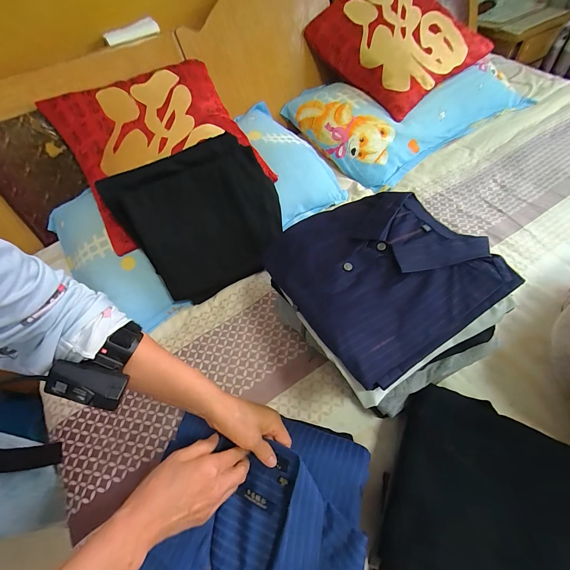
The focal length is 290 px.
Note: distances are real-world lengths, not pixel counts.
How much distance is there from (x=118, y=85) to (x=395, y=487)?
38.42 inches

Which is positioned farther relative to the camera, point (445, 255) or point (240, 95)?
point (240, 95)

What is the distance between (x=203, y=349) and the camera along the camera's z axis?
586 mm

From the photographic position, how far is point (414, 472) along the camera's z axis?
38.2 centimetres

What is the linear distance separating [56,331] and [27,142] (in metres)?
0.68

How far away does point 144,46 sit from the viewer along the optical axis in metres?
0.79

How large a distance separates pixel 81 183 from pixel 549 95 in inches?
62.95

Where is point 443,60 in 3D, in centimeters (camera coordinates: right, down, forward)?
(49.7, -70.2, 90.3)

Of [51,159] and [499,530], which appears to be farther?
[51,159]

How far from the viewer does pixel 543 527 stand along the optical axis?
320 mm

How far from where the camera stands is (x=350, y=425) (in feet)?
1.60

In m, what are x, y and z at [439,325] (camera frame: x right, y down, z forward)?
(0.186, 0.049, 0.348)

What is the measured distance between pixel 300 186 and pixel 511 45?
1570 millimetres

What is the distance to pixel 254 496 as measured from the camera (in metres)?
0.36

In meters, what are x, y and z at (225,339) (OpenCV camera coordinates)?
(-0.124, 0.114, 0.599)

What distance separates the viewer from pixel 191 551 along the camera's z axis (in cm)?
33.7

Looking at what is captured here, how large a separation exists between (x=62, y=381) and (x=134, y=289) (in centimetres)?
39.6

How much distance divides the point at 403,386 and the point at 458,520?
158 millimetres

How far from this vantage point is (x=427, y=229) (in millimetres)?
439

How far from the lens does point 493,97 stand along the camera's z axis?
1000 mm

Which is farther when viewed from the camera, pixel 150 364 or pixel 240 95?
pixel 240 95

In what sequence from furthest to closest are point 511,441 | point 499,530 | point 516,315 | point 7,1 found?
point 7,1 > point 516,315 > point 511,441 > point 499,530

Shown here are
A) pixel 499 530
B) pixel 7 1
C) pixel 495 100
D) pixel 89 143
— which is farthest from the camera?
pixel 495 100
